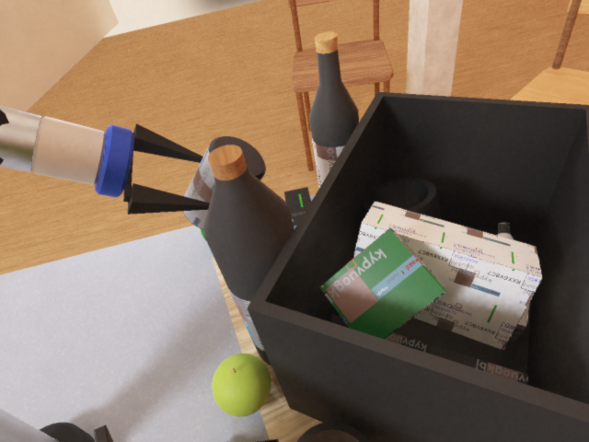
farther item, the point at x=84, y=173 vs the point at x=51, y=196: point at x=51, y=196
the box at x=382, y=287 camera distance (cm): 36.7
real distance the point at x=322, y=338 to the box at x=382, y=287 (cm): 9.0
the point at x=281, y=154 behind the point at x=496, y=273 (depth) (cm): 178.8
camera range to the point at x=353, y=360 (cm): 31.0
the point at x=322, y=338 distance from viewpoint (cm): 30.7
the point at x=288, y=268 z distance from camera (cm): 36.3
